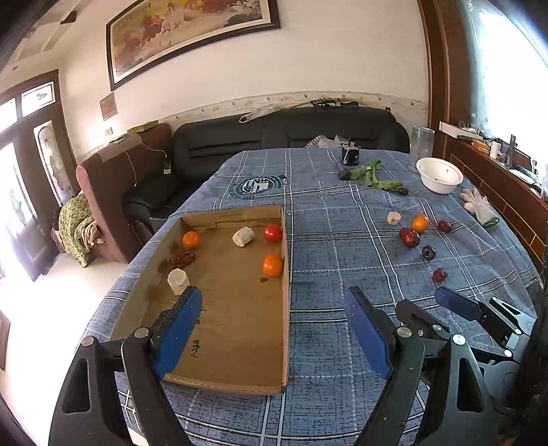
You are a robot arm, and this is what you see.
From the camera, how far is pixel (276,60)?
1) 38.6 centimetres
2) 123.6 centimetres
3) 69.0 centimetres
2) 123.6 centimetres
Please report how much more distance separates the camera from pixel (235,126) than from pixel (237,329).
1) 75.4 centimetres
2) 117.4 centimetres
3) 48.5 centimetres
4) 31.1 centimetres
2) 117.4 centimetres
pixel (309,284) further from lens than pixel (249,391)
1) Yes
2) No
1) Yes
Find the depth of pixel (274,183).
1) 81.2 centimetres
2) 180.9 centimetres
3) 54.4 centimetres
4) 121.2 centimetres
3) 54.4 centimetres
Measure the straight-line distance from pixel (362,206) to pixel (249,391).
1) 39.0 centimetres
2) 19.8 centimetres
1) 39.0 centimetres
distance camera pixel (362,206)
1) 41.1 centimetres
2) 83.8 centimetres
1) 41.1 centimetres
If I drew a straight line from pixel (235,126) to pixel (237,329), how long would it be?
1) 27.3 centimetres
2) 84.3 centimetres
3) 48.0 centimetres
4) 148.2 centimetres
4) 148.2 centimetres
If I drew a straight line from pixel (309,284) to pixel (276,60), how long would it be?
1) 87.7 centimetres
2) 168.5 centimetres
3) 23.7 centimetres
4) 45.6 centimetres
2) 168.5 centimetres
